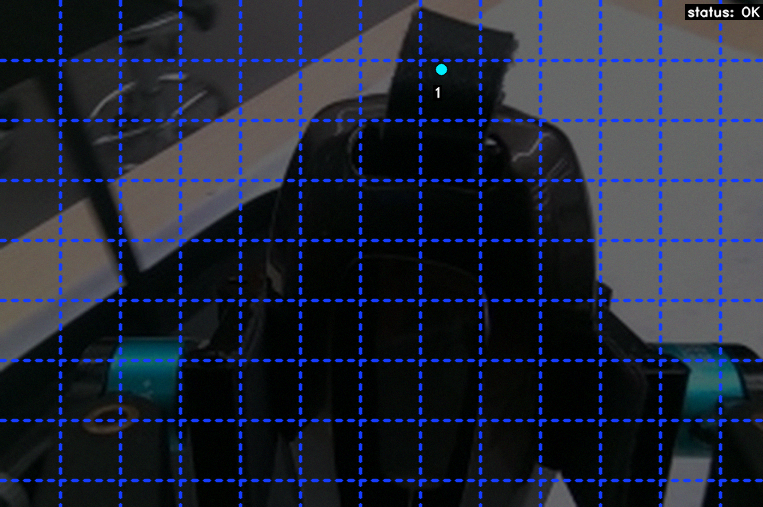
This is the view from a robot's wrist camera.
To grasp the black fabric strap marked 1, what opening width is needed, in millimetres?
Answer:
12
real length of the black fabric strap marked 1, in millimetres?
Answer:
19
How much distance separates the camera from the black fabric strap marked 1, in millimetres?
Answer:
71
